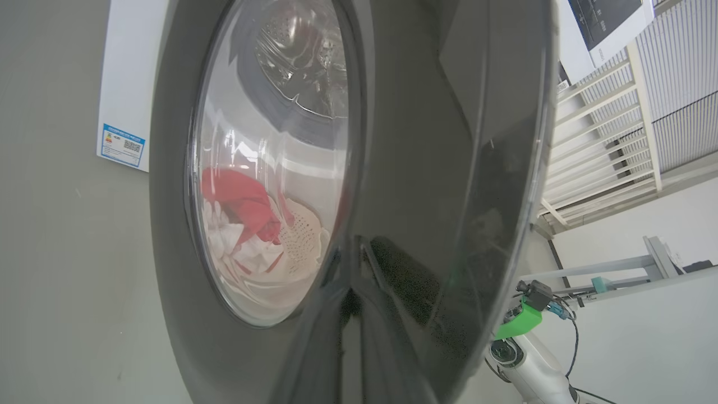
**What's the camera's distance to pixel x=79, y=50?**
roughly 58.2 centimetres

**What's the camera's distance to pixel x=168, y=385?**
roughly 50.2 centimetres

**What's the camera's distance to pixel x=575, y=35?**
roughly 39.8 centimetres

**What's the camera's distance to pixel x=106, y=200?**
roughly 53.7 centimetres

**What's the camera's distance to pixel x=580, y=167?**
roughly 190.4 centimetres

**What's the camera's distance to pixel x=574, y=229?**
roughly 230.1 centimetres

